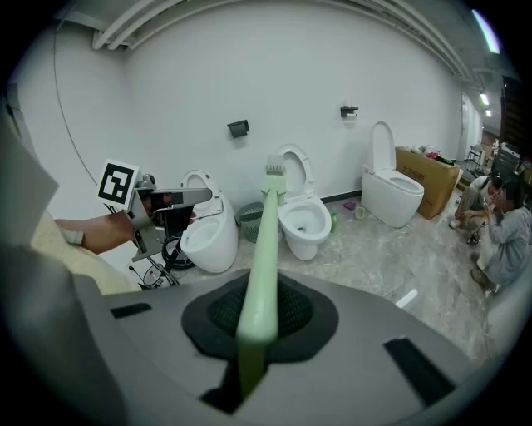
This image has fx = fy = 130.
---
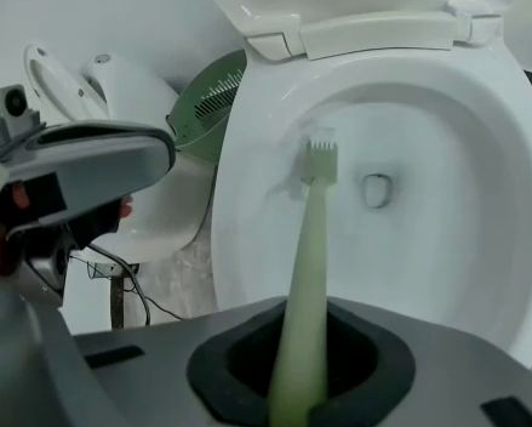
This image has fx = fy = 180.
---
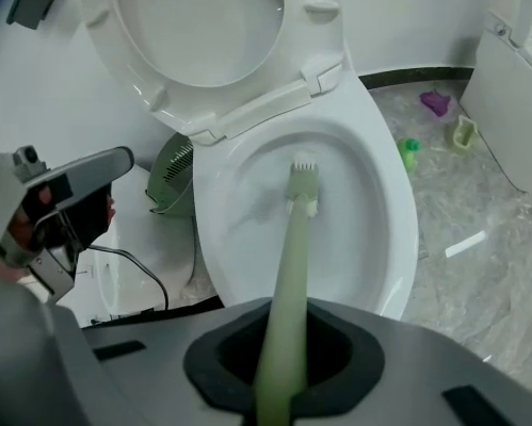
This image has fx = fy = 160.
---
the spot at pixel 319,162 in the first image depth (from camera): 129.3 cm
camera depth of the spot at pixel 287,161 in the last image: 40.0 cm
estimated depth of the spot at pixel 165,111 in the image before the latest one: 53.1 cm
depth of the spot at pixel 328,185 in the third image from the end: 144.3 cm
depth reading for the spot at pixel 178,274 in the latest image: 71.6 cm
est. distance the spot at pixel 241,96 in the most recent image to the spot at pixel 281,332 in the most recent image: 32.9 cm
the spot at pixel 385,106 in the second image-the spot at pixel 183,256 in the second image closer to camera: The spot at pixel 385,106 in the second image
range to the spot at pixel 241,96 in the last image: 25.4 cm
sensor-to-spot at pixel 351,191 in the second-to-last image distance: 34.2 cm
